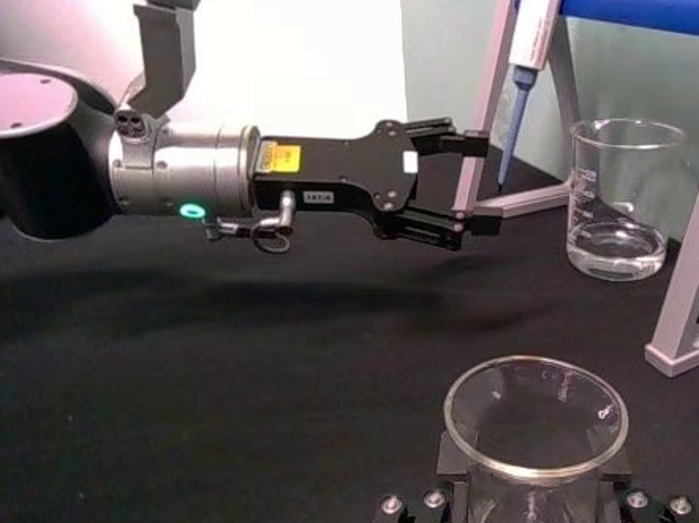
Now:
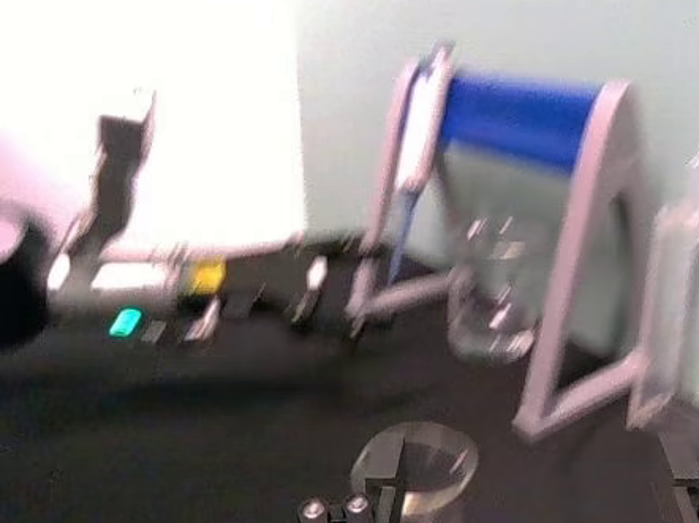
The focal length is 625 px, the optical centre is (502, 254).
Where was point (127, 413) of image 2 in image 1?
[206, 315]
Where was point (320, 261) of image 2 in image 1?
[414, 153]
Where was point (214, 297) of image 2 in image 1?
[290, 185]
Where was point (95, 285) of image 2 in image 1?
[155, 161]
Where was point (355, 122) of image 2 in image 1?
[459, 14]
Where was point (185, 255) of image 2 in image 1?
[259, 135]
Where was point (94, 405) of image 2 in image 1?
[173, 304]
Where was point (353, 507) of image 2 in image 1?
on the gripper
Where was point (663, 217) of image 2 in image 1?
out of view
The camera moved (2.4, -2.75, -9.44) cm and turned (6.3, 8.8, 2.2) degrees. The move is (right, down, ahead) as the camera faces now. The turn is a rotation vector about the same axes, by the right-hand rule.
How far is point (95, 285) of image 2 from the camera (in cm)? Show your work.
Match in image 1: (155, 161)
Lens distortion: small
Without the rotation = (155, 161) rotated by (-6.3, -8.8, -2.2) degrees = (18, 241)
Disparity in x = 18 - 95 = -77 px
Pixels from centre = 18 - 502 = -484 px
Depth = (focal length · move right - pixels from centre · move ahead) / disparity = (625 · 2.4 - (-484) · (-9.44)) / (-77) = (1500 - 4568.96) / (-77) = -3068.96 / (-77) = 39.9 cm
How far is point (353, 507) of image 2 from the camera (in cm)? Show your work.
Match in image 1: it moves with the camera, so can't triangulate
Estimated depth ≈ 13.6 cm
